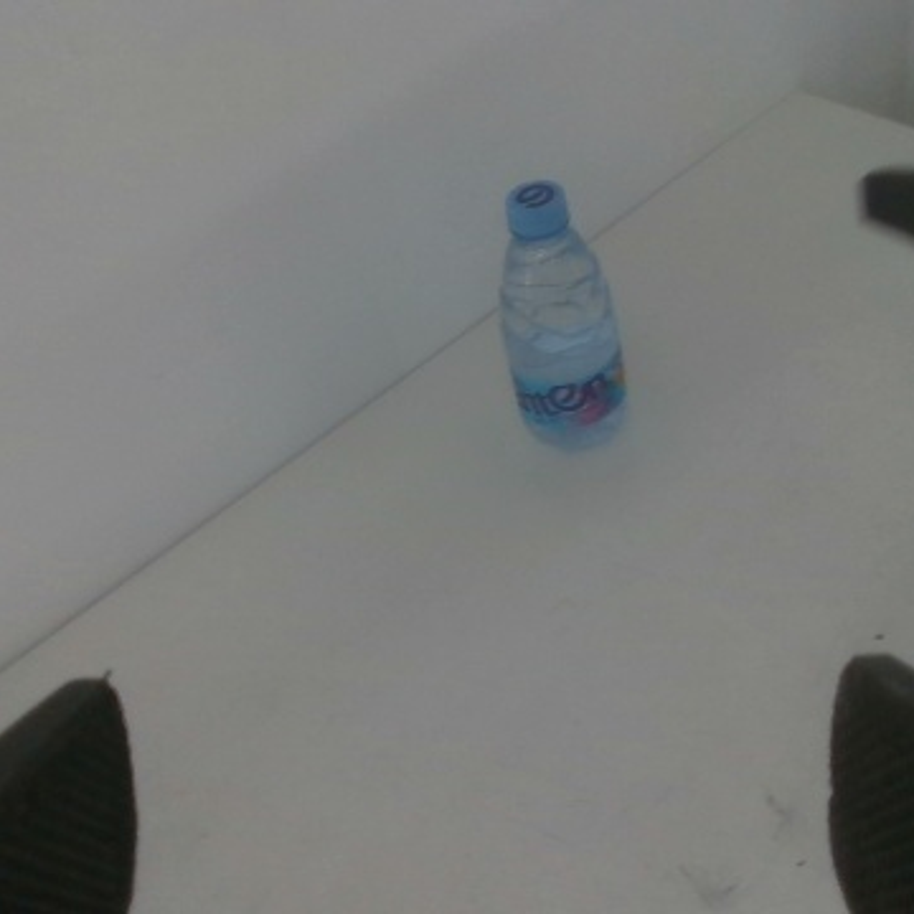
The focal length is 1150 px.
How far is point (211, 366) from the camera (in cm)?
66.4
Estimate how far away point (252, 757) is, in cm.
60.0
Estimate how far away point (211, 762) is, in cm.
60.3
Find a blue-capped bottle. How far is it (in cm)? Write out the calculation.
Location: (559, 328)
Endpoints: (500, 327), (610, 304)
Apparent size = √((610 − 500)² + (327 − 304)²) = 112 px
Actual size ≈ 6.1 cm
Distance = focal length × actual size ÷ apparent size = 1150 × 6.1 ÷ 112 = 62.6 cm
